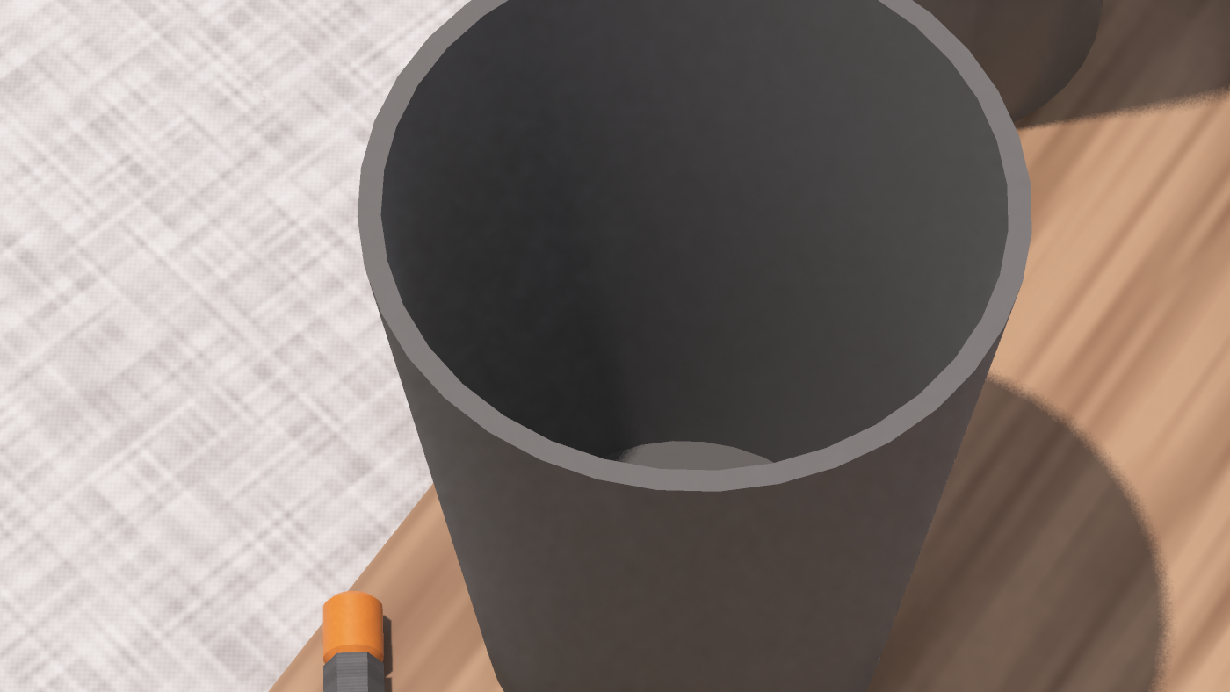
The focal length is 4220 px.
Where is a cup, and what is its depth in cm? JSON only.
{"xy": [691, 322], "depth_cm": 61.9}
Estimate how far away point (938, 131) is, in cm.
55.9
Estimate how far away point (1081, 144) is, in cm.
67.5
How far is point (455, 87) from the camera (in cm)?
55.7
